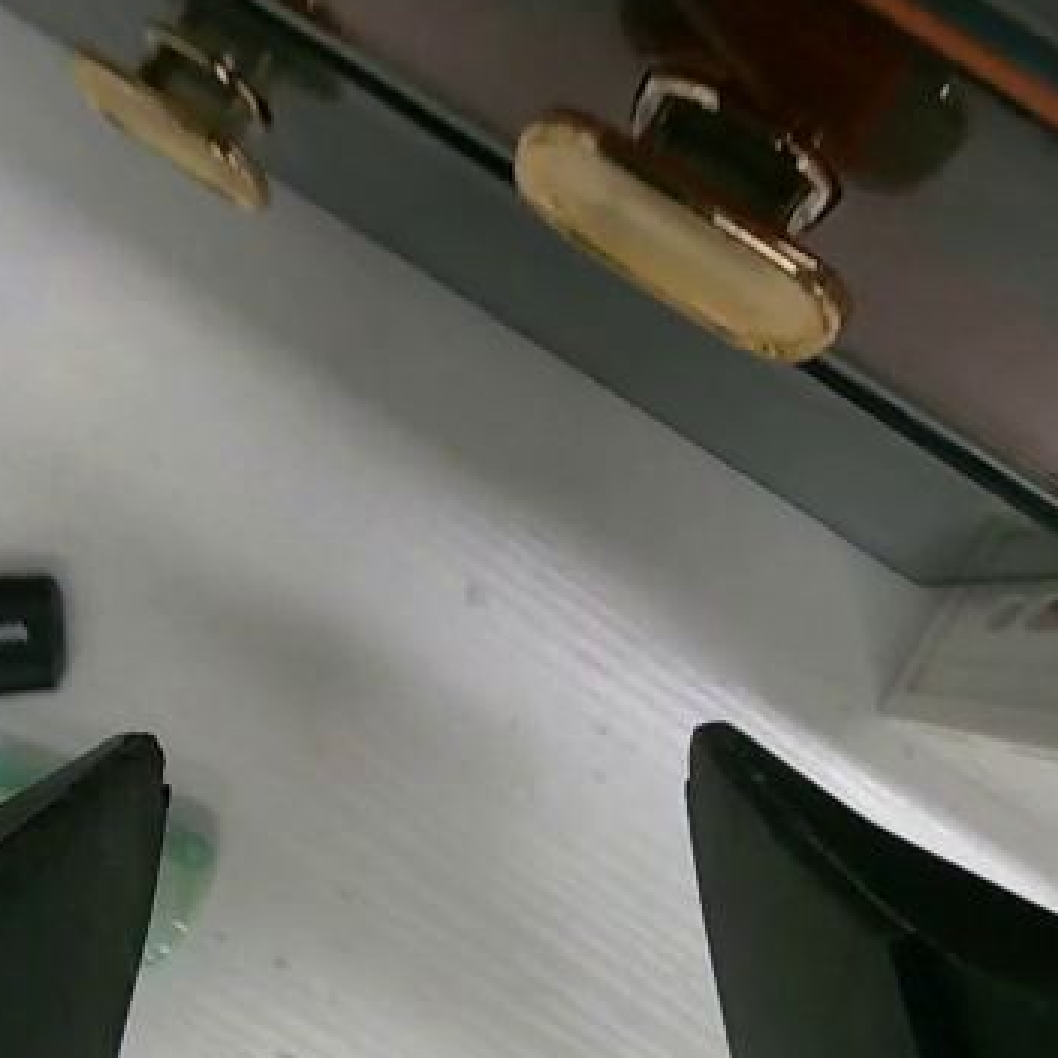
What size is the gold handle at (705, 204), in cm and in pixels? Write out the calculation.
Real span ≈ 3.4 cm
Endpoints: (561, 113), (848, 296)
Span in the image = √((848 - 561)² + (296 - 113)²) = 340 px
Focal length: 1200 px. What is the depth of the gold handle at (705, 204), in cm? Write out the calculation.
Depth = focal length · real span / span in the image = 1200 · 3.4 / 340 = 12.0 cm
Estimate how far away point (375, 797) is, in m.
0.242
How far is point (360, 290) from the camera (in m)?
0.243
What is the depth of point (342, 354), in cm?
24.2
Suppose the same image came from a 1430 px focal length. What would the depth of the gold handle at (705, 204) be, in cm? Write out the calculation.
Depth = focal length · real span / span in the image = 1430 · 3.4 / 340 = 14.3 cm
